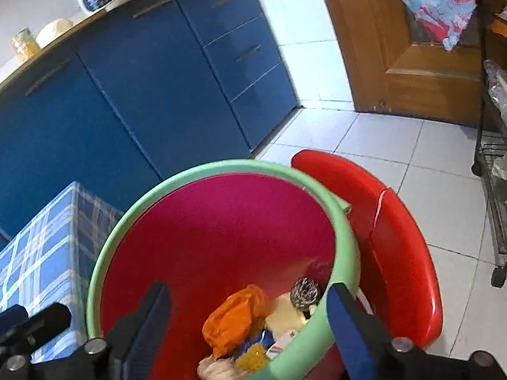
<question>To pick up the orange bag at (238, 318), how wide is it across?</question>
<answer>5.9 cm</answer>
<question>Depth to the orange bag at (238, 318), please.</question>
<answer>39.1 cm</answer>
